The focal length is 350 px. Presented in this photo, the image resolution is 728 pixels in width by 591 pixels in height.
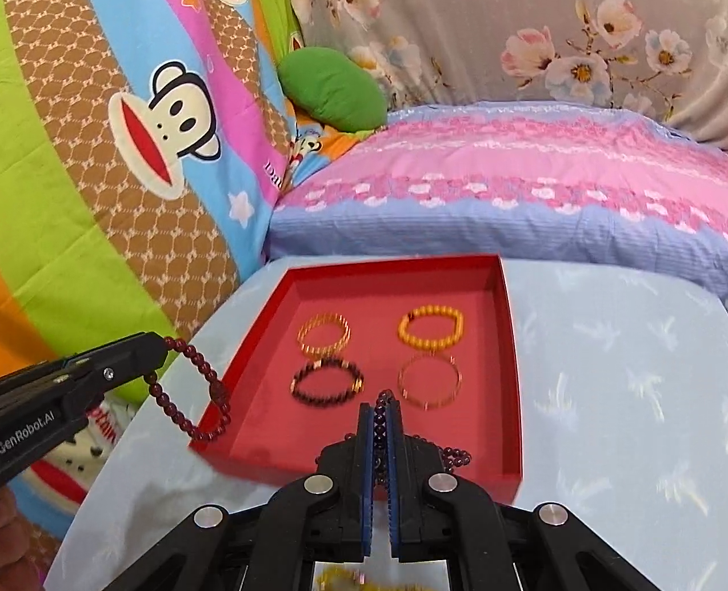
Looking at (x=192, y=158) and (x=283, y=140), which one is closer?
(x=192, y=158)

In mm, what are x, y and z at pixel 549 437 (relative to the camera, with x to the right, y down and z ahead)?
(139, 104, 223)

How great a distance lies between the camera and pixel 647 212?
15.15 inches

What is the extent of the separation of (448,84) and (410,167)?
620 mm

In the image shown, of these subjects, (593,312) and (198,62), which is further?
(198,62)

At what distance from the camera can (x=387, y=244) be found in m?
0.518

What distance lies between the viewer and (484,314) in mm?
345

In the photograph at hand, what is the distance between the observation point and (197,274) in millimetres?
447

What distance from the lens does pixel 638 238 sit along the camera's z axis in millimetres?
352

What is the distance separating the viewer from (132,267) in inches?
14.81

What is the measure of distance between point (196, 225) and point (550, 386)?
0.466m

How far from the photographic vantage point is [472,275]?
1.189ft

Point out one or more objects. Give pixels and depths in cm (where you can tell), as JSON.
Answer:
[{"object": "table", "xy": [635, 429], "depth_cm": 20.1}, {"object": "purple bead string", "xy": [450, 454]}]

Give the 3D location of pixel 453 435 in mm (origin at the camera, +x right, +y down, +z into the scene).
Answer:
(68, 106, 247)

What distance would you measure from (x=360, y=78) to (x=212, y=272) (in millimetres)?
761

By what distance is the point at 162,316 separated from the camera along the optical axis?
1.320 ft

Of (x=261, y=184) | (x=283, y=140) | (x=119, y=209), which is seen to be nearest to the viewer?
(x=119, y=209)

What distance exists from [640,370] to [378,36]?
1174mm
